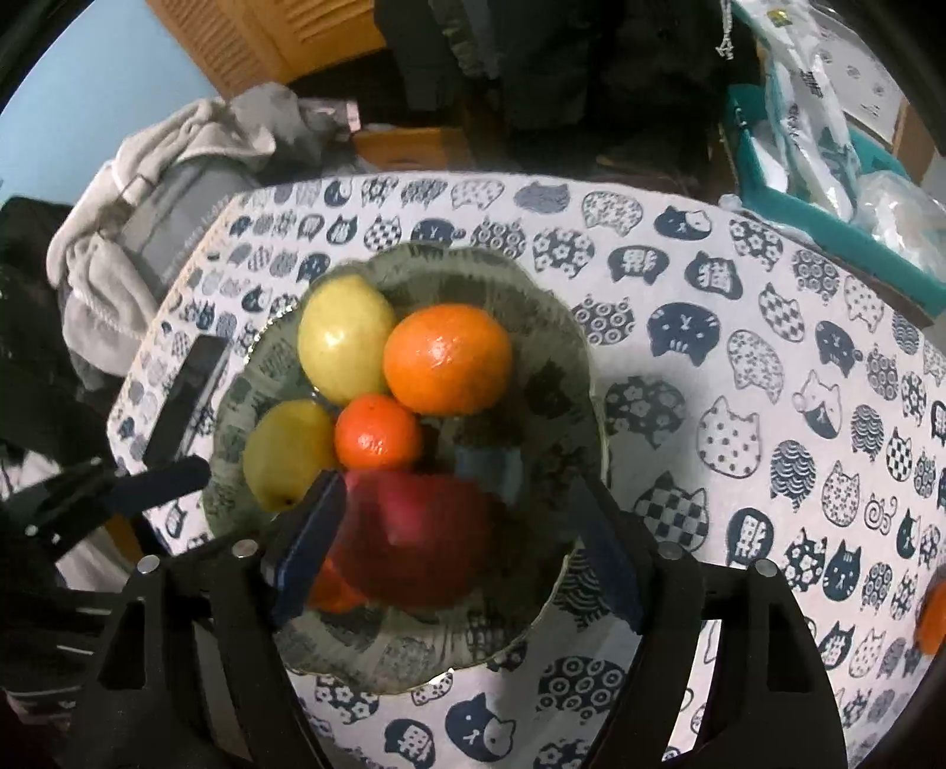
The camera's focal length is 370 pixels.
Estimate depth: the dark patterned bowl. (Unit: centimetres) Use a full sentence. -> In camera coordinates, the dark patterned bowl has a depth of 15.9 cm.
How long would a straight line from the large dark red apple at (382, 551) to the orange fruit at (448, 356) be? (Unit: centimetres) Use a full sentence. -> Measured in 3D, the distance from the large dark red apple at (382, 551) to the orange fruit at (448, 356) is 8.7 cm.
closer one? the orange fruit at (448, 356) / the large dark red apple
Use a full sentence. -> Depth-wise, of the orange fruit at (448, 356) and the large dark red apple, the nearer is the large dark red apple.
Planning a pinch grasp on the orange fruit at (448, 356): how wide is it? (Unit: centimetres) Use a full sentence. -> The real width of the orange fruit at (448, 356) is roughly 6.3 cm.
